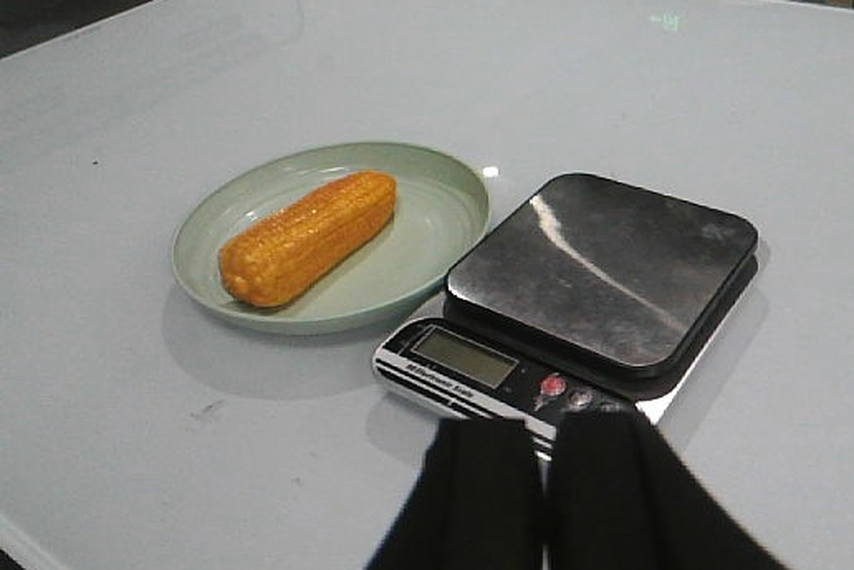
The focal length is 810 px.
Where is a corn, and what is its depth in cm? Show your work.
Position in the image: (270, 265)
Endpoints: (291, 204), (332, 268)
Span in the image = √((332 − 291)² + (268 − 204)²) = 76 px
True span ≈ 4.6 cm
Depth = focal length × true span / span in the image = 810 × 4.6 / 76 = 49.0 cm
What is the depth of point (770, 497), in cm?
36.3
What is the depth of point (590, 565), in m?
0.085
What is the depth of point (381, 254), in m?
0.517
